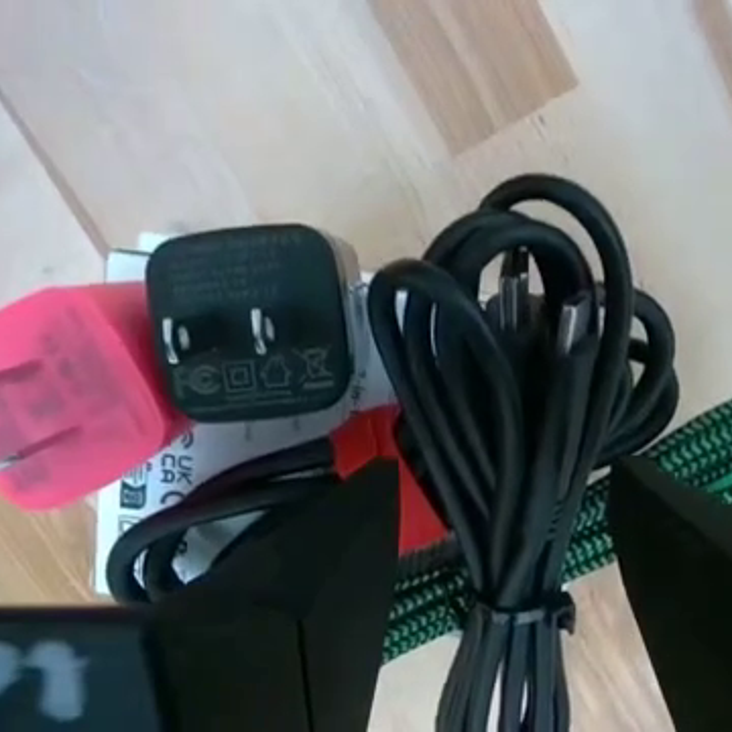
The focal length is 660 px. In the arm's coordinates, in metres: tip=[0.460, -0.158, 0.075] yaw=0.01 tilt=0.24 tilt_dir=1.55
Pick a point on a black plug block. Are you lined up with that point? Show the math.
Black plug block: pixel (247, 285)
Going straight down, the gripper lands at: (511, 483)
Error right in the image ≈ -0.044 m
Error up in the image ≈ 0.033 m
Image right, in the arm's axes = (cos(yaw), sin(yaw)) = (cos(0.01), sin(0.01)) = (1.000, 0.010)
Image up, in the arm's axes = (-sin(yaw), cos(yaw)) = (-0.010, 1.000)
Move = error right × image right + error up × image up = -0.044 × (1.000, 0.010) + 0.033 × (-0.010, 1.000) = (-0.044, 0.033) m
Target = tip + move = (0.460, -0.158) + (-0.044, 0.033) = (0.416, -0.125) m
Length of the move = √((-0.044)² + 0.033²) = 0.055 m
Lined up (within 0.02 m)? 0.055 ≥ 0.02, so no
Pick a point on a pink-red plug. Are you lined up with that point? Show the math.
Pink-red plug: pixel (47, 377)
Going straight down, the gripper lands at: (511, 483)
Error right in the image ≈ -0.077 m
Error up in the image ≈ 0.019 m
Image right, in the arm's axes = (cos(yaw), sin(yaw)) = (cos(0.01), sin(0.01)) = (1.000, 0.010)
Image up, in the arm's axes = (-sin(yaw), cos(yaw)) = (-0.010, 1.000)
Move = error right × image right + error up × image up = -0.077 × (1.000, 0.010) + 0.019 × (-0.010, 1.000) = (-0.077, 0.018) m
Target = tip + move = (0.460, -0.158) + (-0.077, 0.018) = (0.383, -0.140) m
Length of the move = √((-0.077)² + 0.018²) = 0.079 m
Lined up (within 0.02 m)? 0.079 ≥ 0.02, so no
